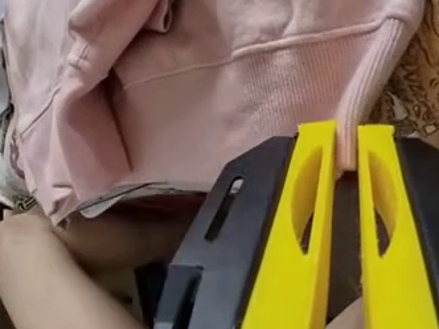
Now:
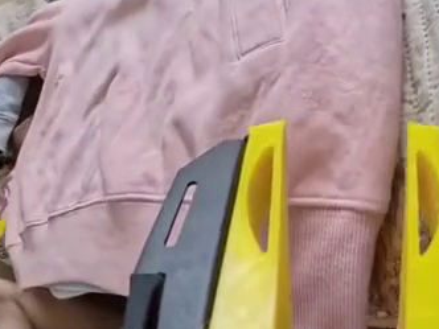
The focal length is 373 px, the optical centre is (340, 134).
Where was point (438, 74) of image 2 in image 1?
out of view
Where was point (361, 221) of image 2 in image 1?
[403, 20]
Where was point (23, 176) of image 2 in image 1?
[29, 112]
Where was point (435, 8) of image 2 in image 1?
out of view
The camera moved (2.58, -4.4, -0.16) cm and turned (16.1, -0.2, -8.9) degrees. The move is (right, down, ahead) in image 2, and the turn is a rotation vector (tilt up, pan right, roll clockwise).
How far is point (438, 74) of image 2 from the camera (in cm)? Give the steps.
In image 1: out of view, so can't triangulate
Depth: about 21.0 cm
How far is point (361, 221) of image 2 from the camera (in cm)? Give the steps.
In image 1: (403, 20)
Lens distortion: small
Without the rotation = (403, 20) rotated by (-16.1, 0.2, 8.9) degrees = (410, 138)
Disparity in y = 138 - 221 = -83 px
Pixels from centre = 138 - 134 = 4 px
Depth = (focal length * move down - pixels from centre * move ahead) / disparity = (373 * (-4.4) - 4 * (-0.16)) / (-83) = (-1641.2 - (-0.64)) / (-83) = -1640.56 / (-83) = 19.8 cm
